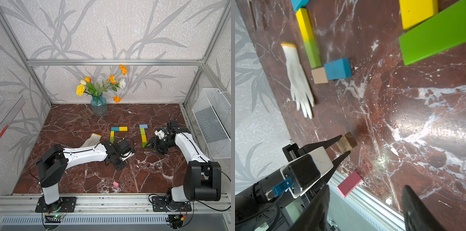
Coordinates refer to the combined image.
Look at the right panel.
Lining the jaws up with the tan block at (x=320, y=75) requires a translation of 10 centimeters left and 4 centimeters up.
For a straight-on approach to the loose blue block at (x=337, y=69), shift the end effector 5 centimeters left and 5 centimeters up.
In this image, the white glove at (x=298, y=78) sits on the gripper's left.
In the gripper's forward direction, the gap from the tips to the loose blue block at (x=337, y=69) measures 18 centimeters.
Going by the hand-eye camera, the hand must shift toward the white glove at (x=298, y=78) up.
